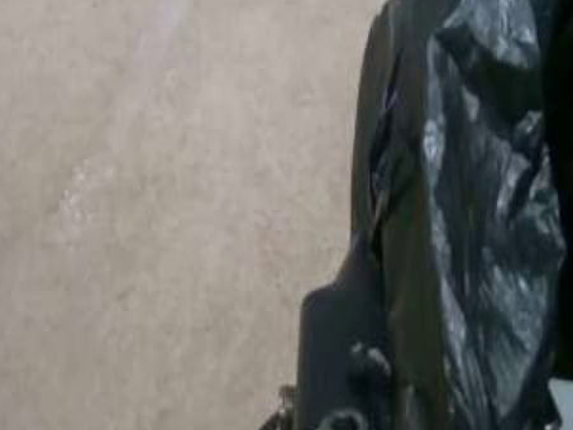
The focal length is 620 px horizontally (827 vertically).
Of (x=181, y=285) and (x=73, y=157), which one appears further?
(x=73, y=157)

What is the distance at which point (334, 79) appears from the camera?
2.387 feet

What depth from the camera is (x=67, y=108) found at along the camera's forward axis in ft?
2.524

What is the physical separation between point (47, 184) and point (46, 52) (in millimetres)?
209

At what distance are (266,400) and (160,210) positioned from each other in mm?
218

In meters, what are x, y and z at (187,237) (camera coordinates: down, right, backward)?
(0.017, -0.096, -0.617)

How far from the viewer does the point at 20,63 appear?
839 millimetres

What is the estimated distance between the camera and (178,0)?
0.878 m

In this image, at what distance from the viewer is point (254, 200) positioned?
63.2cm

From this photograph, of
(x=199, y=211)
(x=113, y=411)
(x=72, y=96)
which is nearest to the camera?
(x=113, y=411)

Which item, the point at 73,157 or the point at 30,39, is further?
the point at 30,39

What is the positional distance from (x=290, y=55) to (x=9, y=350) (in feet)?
1.314

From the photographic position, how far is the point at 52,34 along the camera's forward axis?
867mm

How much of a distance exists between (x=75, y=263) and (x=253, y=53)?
0.297 metres

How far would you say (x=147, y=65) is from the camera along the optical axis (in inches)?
31.39

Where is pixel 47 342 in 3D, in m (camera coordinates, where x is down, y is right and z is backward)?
(0.087, -0.216, -0.568)

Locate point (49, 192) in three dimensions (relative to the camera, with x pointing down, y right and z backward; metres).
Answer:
(-0.017, -0.253, -0.684)

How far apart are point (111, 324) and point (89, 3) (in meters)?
0.463

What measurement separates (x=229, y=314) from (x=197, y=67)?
30.6cm

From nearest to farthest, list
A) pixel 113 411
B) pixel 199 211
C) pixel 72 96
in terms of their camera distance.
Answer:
pixel 113 411, pixel 199 211, pixel 72 96

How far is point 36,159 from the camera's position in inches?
28.31

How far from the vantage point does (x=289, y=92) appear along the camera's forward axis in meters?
0.727
